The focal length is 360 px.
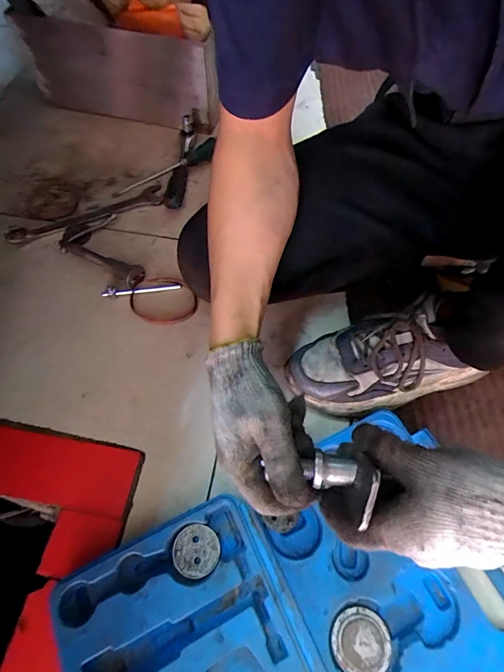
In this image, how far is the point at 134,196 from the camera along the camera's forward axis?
0.594 m

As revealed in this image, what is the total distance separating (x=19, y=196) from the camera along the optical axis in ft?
2.016

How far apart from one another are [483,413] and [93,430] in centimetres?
47.6

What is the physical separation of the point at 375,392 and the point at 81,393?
35.4cm

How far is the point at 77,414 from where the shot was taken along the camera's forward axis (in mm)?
434

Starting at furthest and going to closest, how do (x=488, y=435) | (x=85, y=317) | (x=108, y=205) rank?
(x=108, y=205), (x=85, y=317), (x=488, y=435)

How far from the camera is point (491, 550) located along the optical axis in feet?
0.689

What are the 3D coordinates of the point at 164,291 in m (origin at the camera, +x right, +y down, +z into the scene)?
(-0.127, -0.065, 0.527)

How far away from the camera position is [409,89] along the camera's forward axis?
9.48 inches

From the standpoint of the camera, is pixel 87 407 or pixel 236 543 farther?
pixel 87 407

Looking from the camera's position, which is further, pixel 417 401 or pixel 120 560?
pixel 417 401

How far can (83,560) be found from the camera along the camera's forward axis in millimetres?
375

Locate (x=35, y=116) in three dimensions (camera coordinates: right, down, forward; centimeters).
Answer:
(-43.6, -44.0, 72.3)

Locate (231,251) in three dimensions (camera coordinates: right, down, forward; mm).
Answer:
(-19, -77, 329)

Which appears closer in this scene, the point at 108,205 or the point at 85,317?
the point at 85,317

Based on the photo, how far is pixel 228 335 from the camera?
0.310 meters

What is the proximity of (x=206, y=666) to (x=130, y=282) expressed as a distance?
0.436m

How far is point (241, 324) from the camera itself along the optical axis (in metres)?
0.317

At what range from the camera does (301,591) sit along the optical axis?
1.125ft

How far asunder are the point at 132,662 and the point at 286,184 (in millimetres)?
470

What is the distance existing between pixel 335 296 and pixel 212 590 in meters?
0.381

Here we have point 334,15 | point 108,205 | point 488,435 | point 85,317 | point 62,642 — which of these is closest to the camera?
point 334,15

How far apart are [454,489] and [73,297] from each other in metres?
0.515
